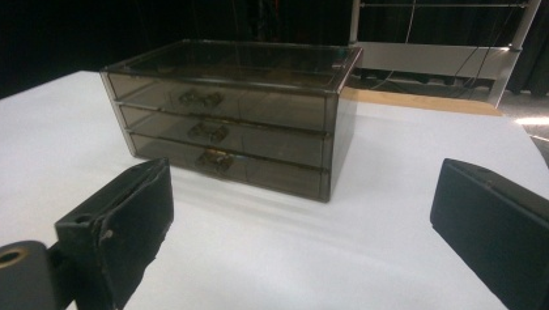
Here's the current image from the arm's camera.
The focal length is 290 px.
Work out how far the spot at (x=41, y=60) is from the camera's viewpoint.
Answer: 107 centimeters.
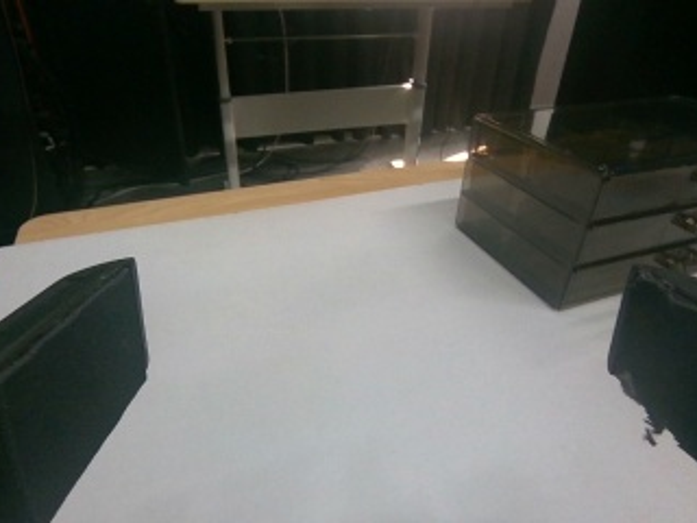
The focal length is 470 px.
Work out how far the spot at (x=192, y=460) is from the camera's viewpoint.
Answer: 23 centimeters.
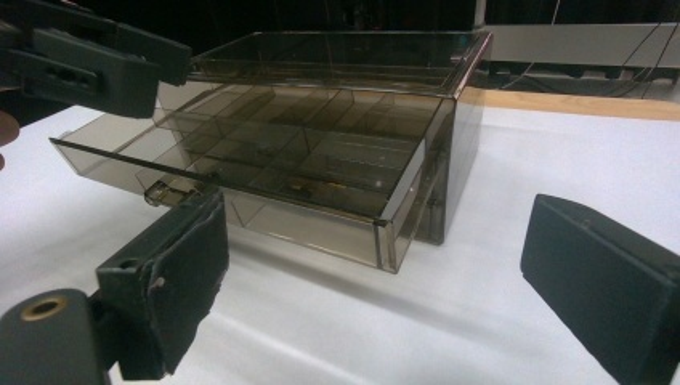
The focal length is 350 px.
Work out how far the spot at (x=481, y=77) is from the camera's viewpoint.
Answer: 25 centimeters.
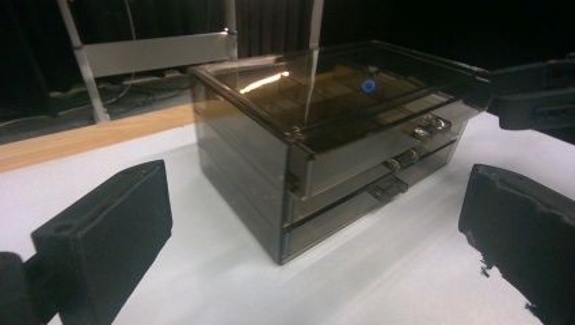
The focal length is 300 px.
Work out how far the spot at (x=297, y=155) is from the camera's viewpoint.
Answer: 15 centimeters.
